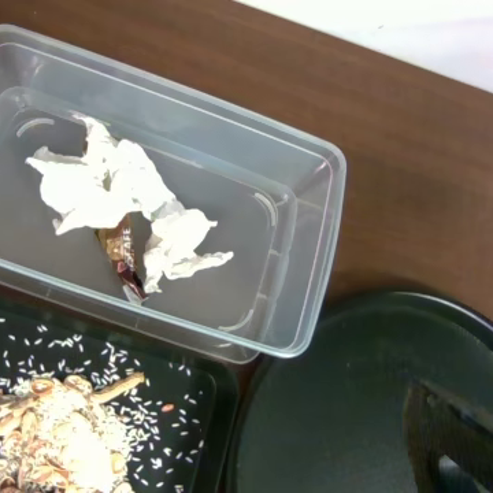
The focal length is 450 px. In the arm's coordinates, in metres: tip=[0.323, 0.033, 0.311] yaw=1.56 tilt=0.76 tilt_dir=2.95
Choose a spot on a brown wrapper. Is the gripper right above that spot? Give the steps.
Brown wrapper: at (114, 237)
Going straight down, the gripper lands at: (127, 383)
Error right in the picture ≈ -0.018 m
Error up in the picture ≈ 0.125 m
Picture right, in the arm's axes = (cos(yaw), sin(yaw)) = (cos(1.56), sin(1.56)) = (0.011, 1.000)
Picture up, in the arm's axes = (-sin(yaw), cos(yaw)) = (-1.000, 0.011)
Move = error right · picture right + error up · picture up = -0.018 · (0.011, 1.000) + 0.125 · (-1.000, 0.011) = (-0.125, -0.017) m
New position = tip + move = (0.323, 0.033) + (-0.125, -0.017) = (0.198, 0.016) m
Length of the move = √((-0.125)² + (-0.017)²) = 0.126 m
Lined up (within 0.02 m)? 0.126 ≥ 0.02, so no
